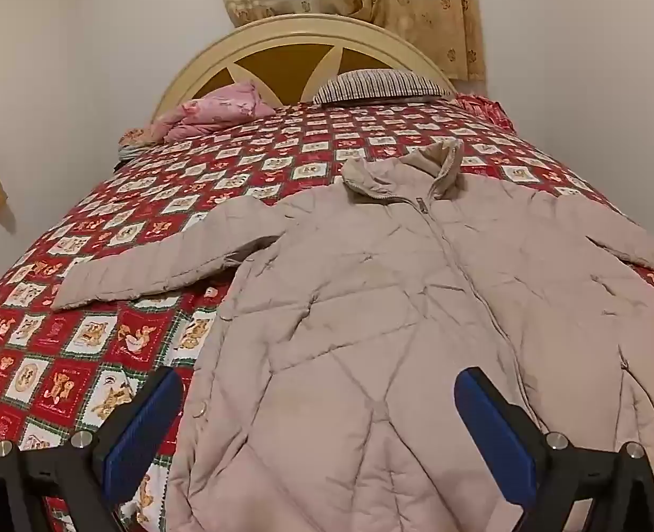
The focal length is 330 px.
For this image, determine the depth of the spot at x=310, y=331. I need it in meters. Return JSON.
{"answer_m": 0.276}
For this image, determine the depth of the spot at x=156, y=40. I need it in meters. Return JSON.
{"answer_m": 1.445}
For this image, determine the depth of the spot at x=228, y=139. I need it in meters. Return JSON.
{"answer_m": 1.165}
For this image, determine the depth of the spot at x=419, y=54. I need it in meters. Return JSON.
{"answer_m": 1.524}
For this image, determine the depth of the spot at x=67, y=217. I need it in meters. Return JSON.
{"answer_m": 0.793}
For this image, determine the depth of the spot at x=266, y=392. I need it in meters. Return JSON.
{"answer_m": 0.232}
